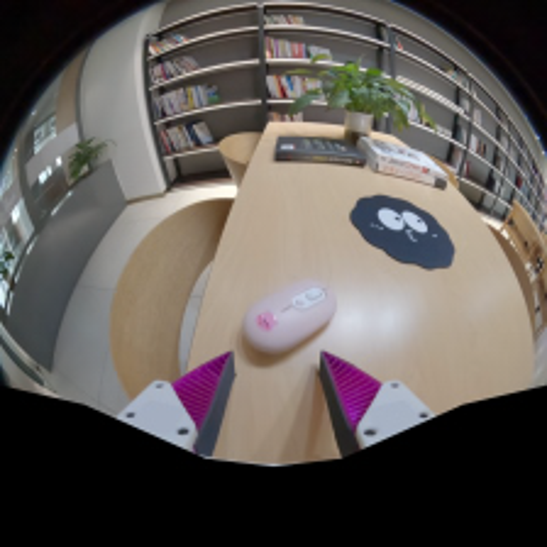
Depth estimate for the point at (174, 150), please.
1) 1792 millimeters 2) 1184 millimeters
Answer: 1) 1792 millimeters
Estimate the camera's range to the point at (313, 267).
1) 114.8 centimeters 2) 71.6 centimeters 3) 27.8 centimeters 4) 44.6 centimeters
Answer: 3) 27.8 centimeters
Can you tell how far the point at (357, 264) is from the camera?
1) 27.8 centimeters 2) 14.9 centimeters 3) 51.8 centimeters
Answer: 1) 27.8 centimeters
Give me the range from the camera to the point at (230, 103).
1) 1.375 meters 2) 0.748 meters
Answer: 1) 1.375 meters
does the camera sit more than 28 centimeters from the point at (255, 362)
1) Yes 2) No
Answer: 2) No
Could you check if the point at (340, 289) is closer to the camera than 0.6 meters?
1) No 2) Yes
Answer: 2) Yes
